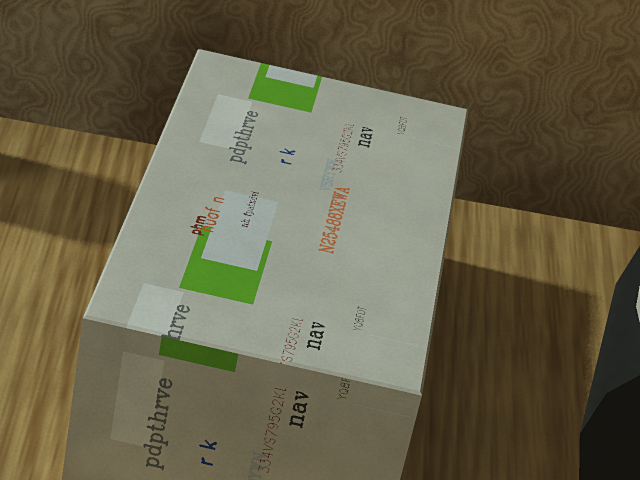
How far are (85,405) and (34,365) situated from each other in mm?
67

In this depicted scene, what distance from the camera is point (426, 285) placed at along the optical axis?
592 mm

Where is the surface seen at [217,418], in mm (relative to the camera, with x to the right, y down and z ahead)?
(-30, 52, 563)

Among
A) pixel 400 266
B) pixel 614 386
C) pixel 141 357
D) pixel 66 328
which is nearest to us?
pixel 614 386

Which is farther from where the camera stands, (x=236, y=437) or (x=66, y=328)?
(x=66, y=328)

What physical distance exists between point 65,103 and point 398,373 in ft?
1.033

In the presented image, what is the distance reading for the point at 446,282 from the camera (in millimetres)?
709

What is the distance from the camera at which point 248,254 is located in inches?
23.19

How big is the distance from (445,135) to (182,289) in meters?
0.140

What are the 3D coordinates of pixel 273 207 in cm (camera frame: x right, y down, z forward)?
(-1.5, -1.0, 61.3)

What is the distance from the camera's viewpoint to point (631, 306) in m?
0.468

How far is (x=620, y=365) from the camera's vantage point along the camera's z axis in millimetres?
446

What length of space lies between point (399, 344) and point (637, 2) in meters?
0.272

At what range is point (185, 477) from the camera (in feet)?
1.893

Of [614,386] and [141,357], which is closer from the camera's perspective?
[614,386]

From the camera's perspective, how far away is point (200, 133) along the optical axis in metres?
0.642

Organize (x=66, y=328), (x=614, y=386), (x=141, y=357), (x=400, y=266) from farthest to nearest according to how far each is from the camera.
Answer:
(x=66, y=328)
(x=400, y=266)
(x=141, y=357)
(x=614, y=386)

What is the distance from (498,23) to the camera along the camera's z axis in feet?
2.592

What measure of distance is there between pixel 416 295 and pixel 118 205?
0.546ft

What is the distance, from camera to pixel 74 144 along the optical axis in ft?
2.436

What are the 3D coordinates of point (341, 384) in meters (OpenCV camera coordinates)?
(0.006, 0.041, 0.550)

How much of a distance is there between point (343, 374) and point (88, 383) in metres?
0.075

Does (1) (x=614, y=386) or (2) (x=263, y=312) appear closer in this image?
(1) (x=614, y=386)
